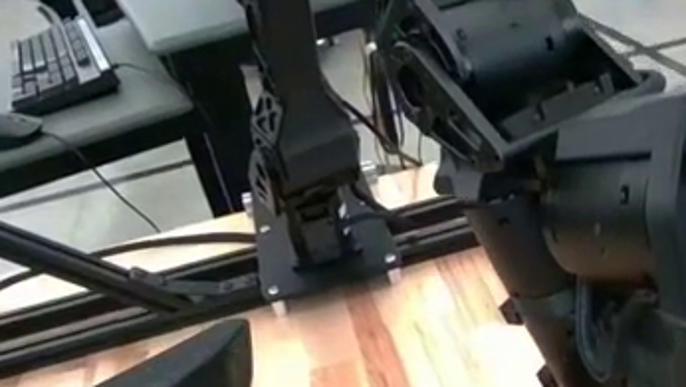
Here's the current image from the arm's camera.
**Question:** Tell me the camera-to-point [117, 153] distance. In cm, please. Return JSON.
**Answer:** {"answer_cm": 90.4}

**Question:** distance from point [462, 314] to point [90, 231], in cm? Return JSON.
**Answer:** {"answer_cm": 202.6}

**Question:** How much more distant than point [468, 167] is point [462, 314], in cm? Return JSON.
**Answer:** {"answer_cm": 25.5}

